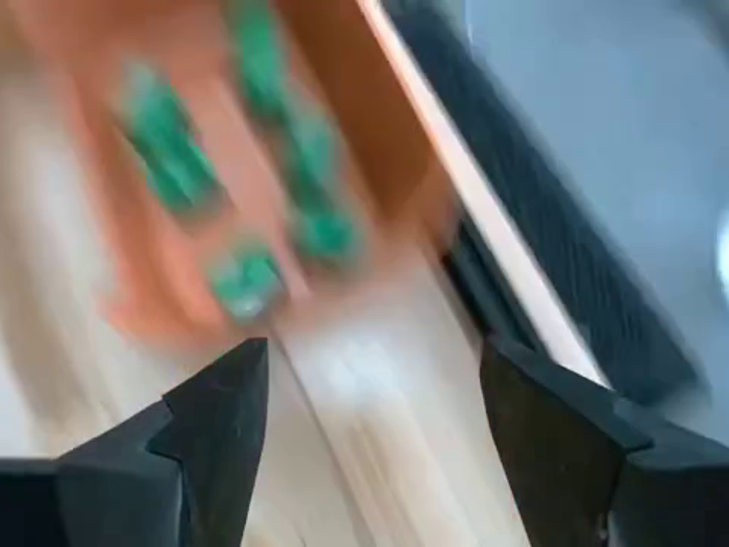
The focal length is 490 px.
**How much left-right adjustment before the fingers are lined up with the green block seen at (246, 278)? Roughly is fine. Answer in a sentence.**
The side-to-side move that centers the gripper on the green block seen at (246, 278) is 0.05 m left.

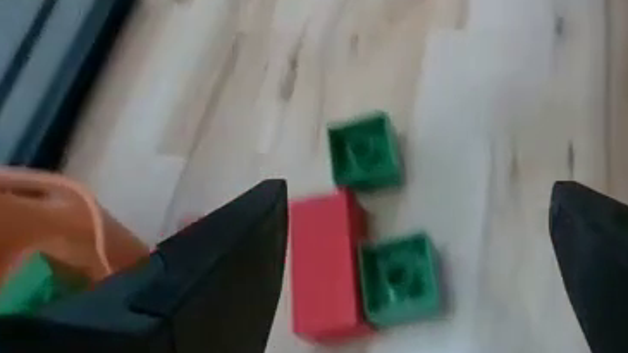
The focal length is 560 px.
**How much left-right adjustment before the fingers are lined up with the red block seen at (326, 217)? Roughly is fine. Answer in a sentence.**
The side-to-side move that centers the gripper on the red block is 0.03 m left.

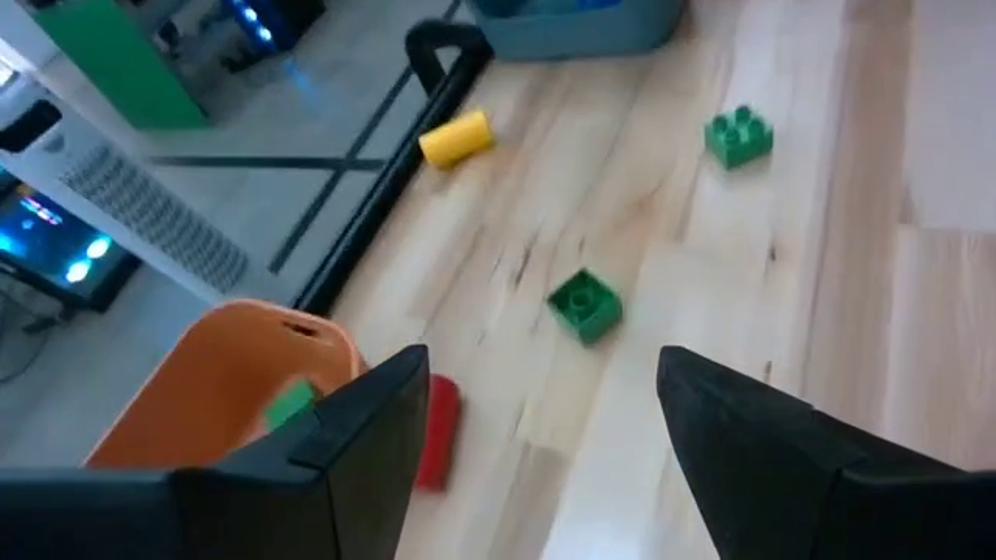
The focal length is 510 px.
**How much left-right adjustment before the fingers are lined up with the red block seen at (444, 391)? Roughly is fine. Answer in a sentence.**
The side-to-side move that centers the gripper on the red block is 0.04 m left.

